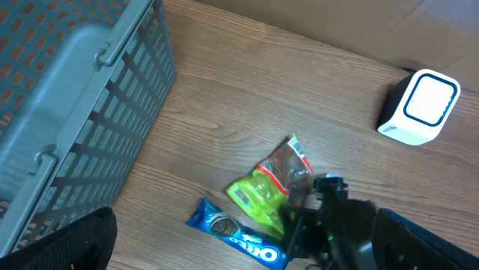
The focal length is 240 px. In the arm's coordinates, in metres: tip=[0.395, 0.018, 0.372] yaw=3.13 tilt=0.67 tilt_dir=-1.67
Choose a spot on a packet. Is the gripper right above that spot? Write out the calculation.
Packet: at (277, 184)
Going straight down, the gripper lands at: (225, 195)
Error right in the image ~ 0.092 m
Error up in the image ~ 0.021 m
Image right, in the arm's axes = (cos(yaw), sin(yaw)) = (cos(3.13), sin(3.13)) = (-1.000, 0.012)
Image up, in the arm's axes = (-sin(yaw), cos(yaw)) = (-0.012, -1.000)
Move = error right * image right + error up * image up = 0.092 * (-1.000, 0.012) + 0.021 * (-0.012, -1.000) = (-0.092, -0.020) m
Goal = tip + move = (0.395, 0.018) + (-0.092, -0.020) = (0.303, -0.002) m
Length of the move = sqrt((-0.092)**2 + (-0.020)**2) = 0.094 m
Lined up (within 0.02 m)? 0.094 >= 0.02, so no
